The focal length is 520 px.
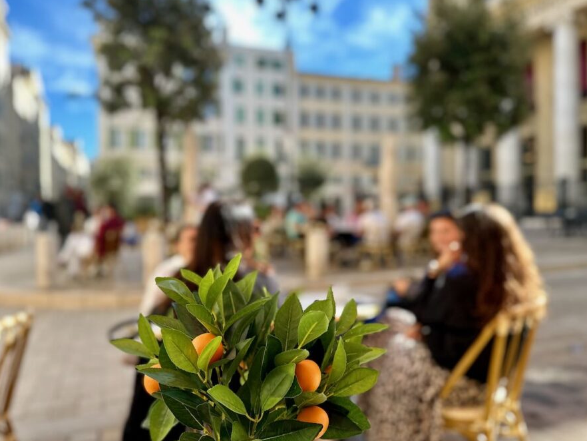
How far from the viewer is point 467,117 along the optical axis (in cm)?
1572

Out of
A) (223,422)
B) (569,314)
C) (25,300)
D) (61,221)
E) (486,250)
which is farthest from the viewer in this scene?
(61,221)

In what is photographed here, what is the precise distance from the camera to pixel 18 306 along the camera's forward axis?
832 centimetres

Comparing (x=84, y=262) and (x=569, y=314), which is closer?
(x=569, y=314)

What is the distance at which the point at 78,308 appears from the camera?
8.02m

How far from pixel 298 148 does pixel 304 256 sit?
43.2m

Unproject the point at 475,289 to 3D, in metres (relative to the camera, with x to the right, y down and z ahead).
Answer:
(0.90, 0.34, 2.58)

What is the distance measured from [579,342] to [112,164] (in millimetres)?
40018

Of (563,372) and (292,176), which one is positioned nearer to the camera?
(563,372)

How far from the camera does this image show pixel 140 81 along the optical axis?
1472 cm

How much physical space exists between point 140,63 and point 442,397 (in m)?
13.8

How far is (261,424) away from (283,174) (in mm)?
51645

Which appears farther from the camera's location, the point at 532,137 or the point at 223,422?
the point at 532,137

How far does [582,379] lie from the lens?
412 centimetres

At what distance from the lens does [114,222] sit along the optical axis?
1008cm

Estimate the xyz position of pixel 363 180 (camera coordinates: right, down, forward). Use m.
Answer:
(7.60, -4.36, 56.67)

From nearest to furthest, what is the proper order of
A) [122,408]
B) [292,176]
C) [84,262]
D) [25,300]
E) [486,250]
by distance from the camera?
[486,250]
[122,408]
[25,300]
[84,262]
[292,176]

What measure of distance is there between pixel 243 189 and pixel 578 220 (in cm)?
2749

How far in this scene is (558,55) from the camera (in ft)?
87.2

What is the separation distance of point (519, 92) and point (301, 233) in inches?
349

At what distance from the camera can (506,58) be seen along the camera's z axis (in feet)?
50.2

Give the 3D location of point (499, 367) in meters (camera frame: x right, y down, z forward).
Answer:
(0.91, 0.65, 2.32)

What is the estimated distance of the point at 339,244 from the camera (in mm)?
11561
